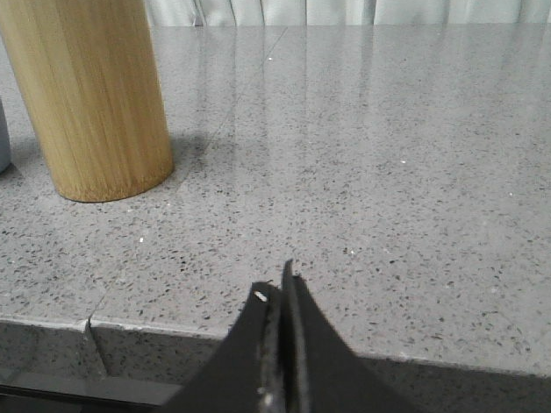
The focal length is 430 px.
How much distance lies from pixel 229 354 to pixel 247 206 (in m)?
0.19

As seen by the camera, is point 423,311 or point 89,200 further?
point 89,200

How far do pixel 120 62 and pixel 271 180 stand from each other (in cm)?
11.6

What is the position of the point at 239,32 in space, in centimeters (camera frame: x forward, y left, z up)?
(68.7, 5.7, 27.8)

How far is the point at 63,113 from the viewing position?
0.24 meters

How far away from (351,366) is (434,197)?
8.36 inches

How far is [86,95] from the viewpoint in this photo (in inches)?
9.37

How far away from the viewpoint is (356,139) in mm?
340

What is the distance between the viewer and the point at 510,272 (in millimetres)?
210

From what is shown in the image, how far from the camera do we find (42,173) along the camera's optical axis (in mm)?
312

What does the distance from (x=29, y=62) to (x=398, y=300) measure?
22.4 centimetres

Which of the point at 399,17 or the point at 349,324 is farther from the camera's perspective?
the point at 399,17

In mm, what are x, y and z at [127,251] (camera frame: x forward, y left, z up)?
(234, 80, -24)

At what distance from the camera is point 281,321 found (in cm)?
9.6

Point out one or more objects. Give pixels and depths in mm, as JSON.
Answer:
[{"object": "bamboo cylinder", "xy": [85, 92], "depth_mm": 237}]

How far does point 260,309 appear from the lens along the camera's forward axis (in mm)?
96

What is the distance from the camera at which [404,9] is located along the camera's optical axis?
67.5cm

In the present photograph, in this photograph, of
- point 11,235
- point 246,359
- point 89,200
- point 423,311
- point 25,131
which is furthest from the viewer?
point 25,131
